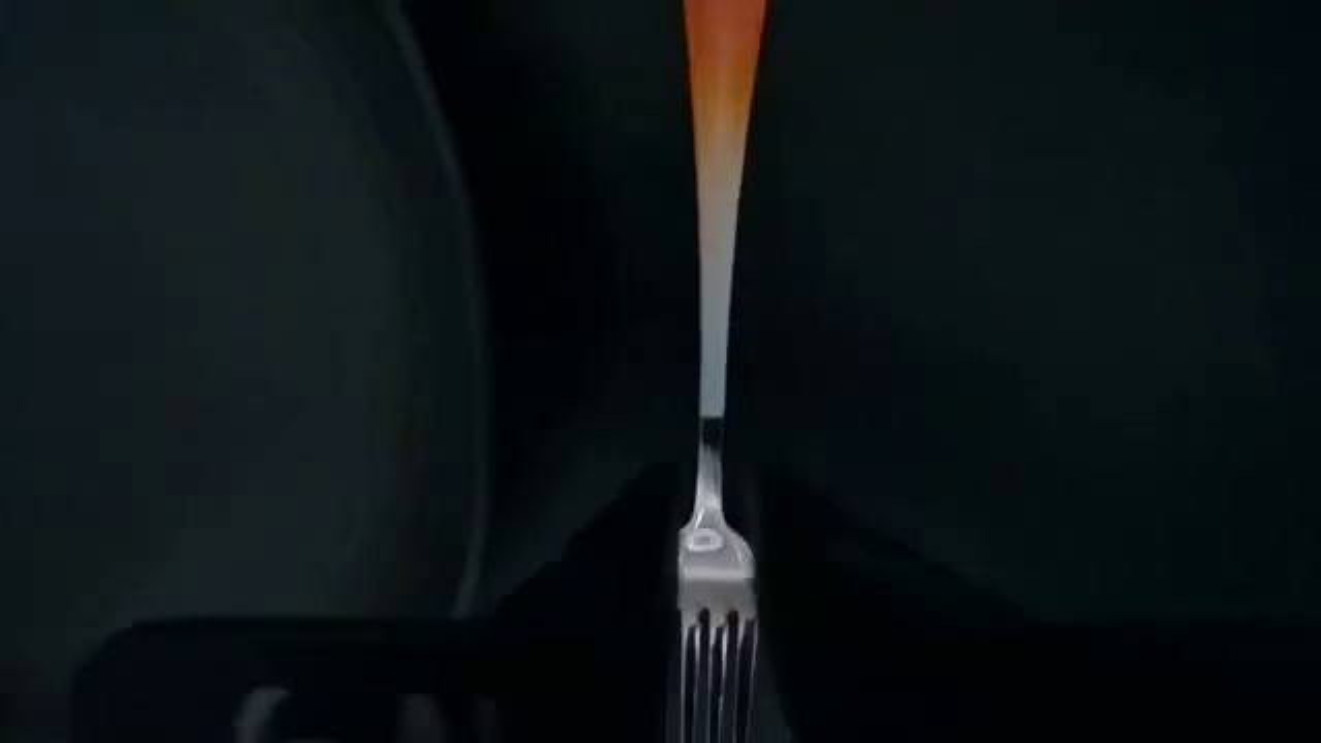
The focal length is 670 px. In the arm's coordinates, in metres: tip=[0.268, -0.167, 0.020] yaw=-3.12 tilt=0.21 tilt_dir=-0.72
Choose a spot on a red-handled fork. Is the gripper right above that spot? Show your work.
Red-handled fork: at (719, 310)
Spot straight below the gripper: (738, 443)
Offset right in the picture ~ -0.004 m
Offset up in the picture ~ 0.027 m
Picture right, in the arm's axes = (cos(yaw), sin(yaw)) = (cos(-3.12), sin(-3.12)) = (-1.000, -0.022)
Picture up, in the arm's axes = (-sin(yaw), cos(yaw)) = (0.022, -1.000)
Move = offset right * picture right + offset up * picture up = -0.004 * (-1.000, -0.022) + 0.027 * (0.022, -1.000) = (0.005, -0.027) m
New position = tip + move = (0.268, -0.167) + (0.005, -0.027) = (0.273, -0.194) m
Length of the move = sqrt(0.005**2 + (-0.027)**2) = 0.027 m
Lined up (within 0.02 m)? 0.027 >= 0.02, so no
